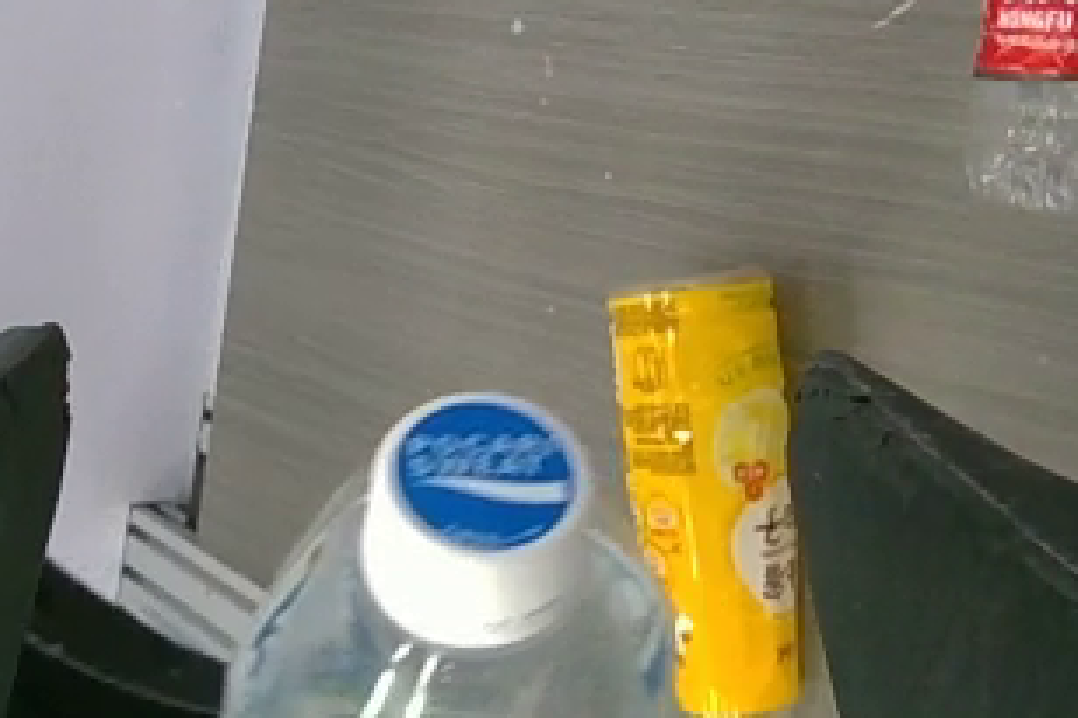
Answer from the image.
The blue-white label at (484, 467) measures 2.4 centimetres across.
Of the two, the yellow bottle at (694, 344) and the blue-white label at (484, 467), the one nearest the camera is the blue-white label.
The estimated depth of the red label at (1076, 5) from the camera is 43.4 centimetres.
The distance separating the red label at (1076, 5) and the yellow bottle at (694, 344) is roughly 18.6 centimetres.
